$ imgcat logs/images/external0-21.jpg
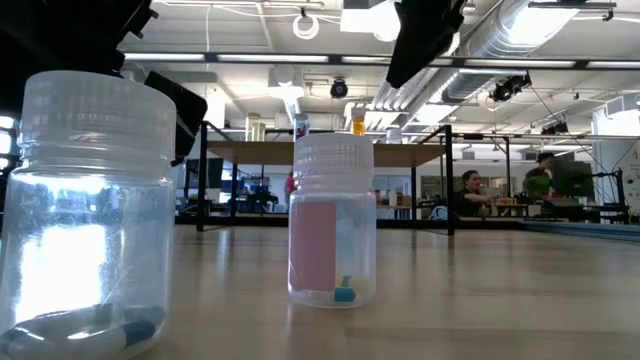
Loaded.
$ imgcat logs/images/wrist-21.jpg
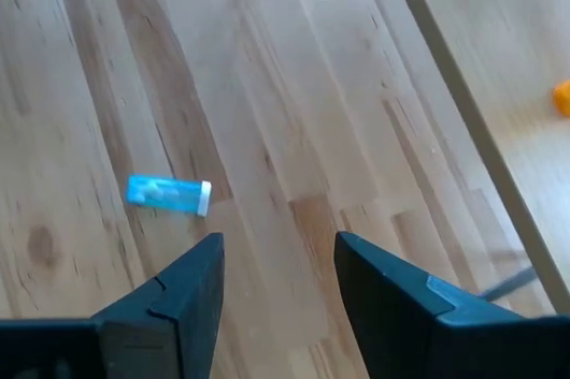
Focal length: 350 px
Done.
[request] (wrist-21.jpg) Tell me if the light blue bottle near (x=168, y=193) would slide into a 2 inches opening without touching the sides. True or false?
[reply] true
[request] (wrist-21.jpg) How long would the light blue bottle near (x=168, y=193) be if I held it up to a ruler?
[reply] roughly 2.5 inches
